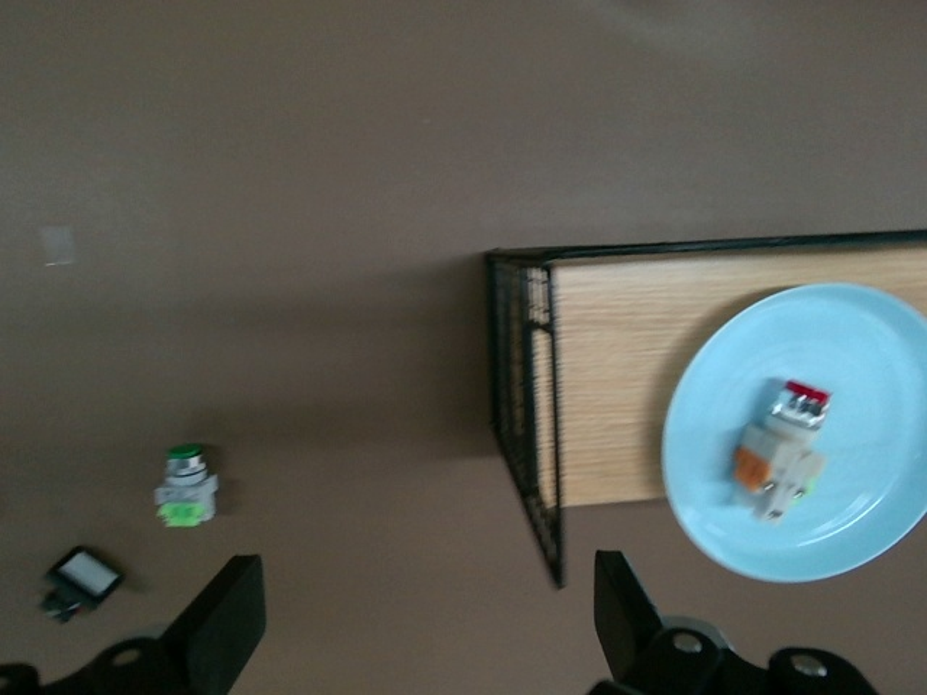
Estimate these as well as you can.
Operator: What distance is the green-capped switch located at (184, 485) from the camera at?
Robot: 18.5 in
